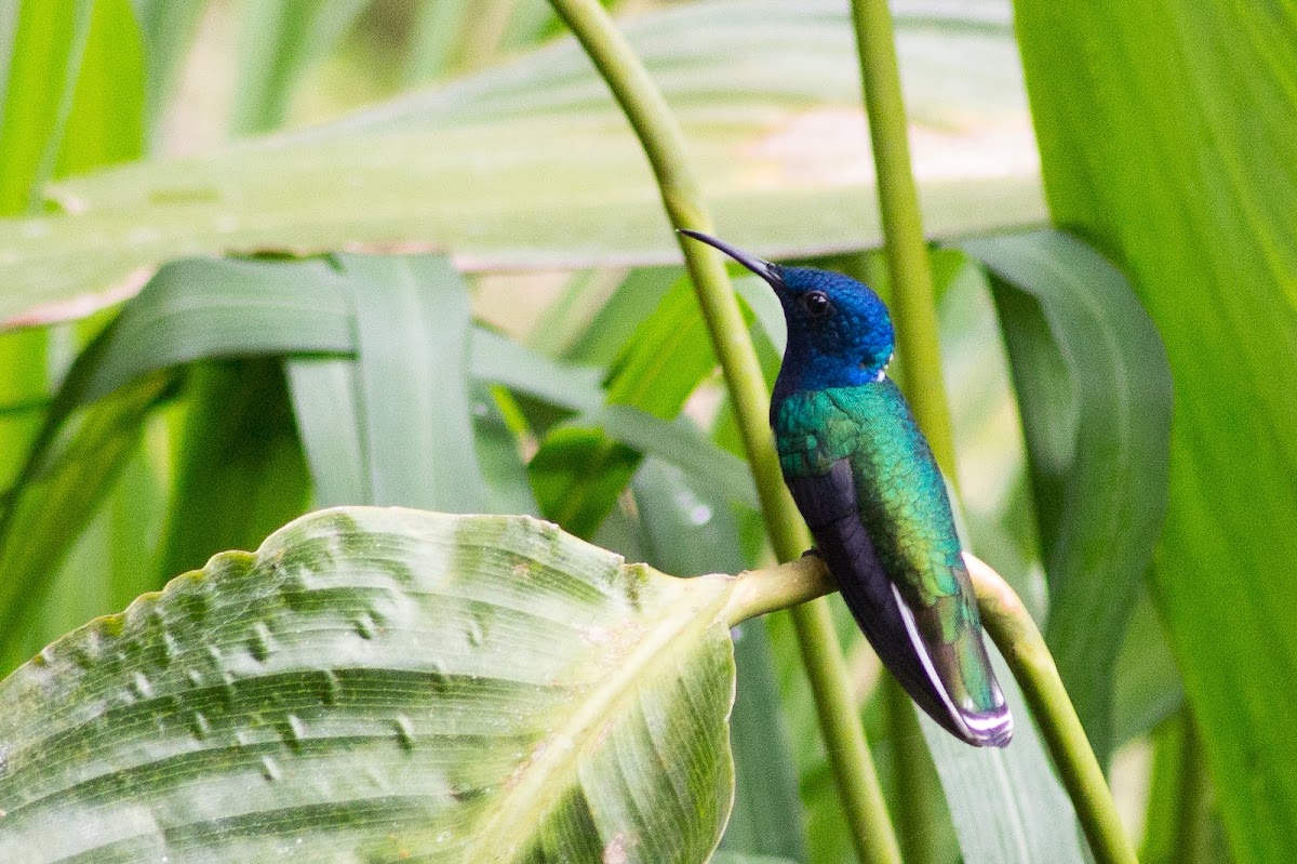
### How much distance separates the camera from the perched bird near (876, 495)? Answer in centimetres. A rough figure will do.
It's about 30cm away.

